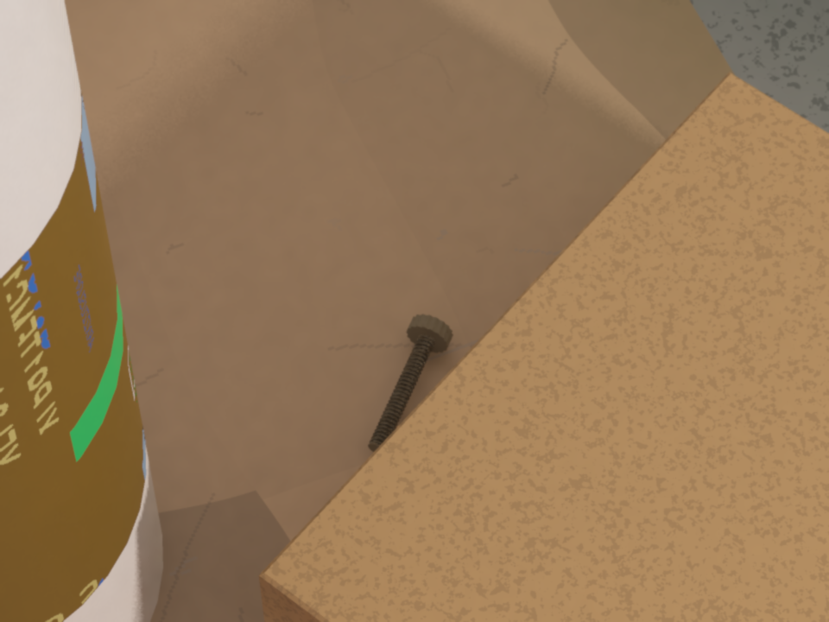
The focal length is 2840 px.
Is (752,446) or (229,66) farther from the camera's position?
(229,66)

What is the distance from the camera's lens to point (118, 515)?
21.06 inches

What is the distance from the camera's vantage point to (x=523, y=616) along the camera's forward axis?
525 mm

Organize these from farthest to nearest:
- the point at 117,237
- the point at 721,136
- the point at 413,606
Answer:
the point at 117,237, the point at 721,136, the point at 413,606

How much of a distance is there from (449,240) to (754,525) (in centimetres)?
12.5

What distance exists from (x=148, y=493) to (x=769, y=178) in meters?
0.140

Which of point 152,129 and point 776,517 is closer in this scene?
point 776,517

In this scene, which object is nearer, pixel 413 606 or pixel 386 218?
pixel 413 606

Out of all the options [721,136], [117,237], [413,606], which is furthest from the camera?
[117,237]

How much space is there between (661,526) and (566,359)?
4.0 cm

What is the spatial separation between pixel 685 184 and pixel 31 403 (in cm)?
16.1

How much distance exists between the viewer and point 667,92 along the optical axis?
2.137ft

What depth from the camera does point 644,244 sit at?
1.864 feet

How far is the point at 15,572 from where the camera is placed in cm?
51.1

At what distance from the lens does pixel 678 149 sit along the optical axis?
580 mm

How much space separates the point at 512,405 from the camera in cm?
54.9

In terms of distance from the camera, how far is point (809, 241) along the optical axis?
0.568 meters

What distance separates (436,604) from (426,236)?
127 mm

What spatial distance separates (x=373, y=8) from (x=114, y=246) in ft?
0.287

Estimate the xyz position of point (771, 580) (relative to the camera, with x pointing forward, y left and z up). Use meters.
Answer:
(0.528, -0.066, -0.050)

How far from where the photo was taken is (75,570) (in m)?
0.528

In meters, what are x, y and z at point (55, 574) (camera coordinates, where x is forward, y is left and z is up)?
(0.523, 0.066, -0.049)

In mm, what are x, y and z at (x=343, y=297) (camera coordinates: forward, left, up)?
(623, 16, 3)
